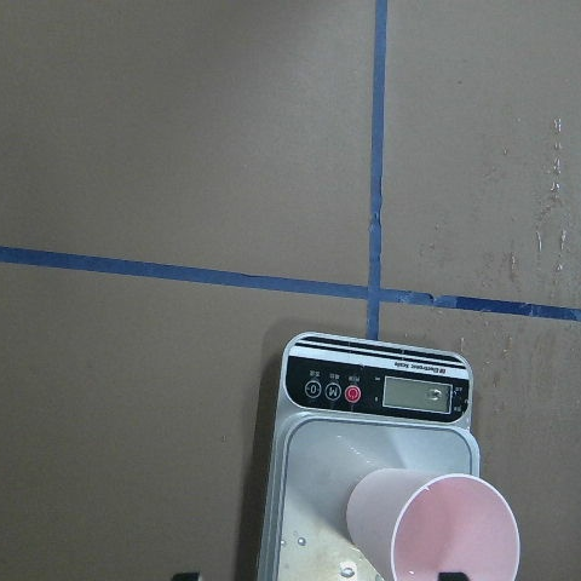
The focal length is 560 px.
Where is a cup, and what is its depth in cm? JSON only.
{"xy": [420, 525], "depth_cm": 35.6}
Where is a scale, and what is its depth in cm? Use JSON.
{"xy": [364, 406], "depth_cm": 39.4}
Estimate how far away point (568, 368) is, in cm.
46.8
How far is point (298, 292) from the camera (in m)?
0.411
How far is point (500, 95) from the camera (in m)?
0.481
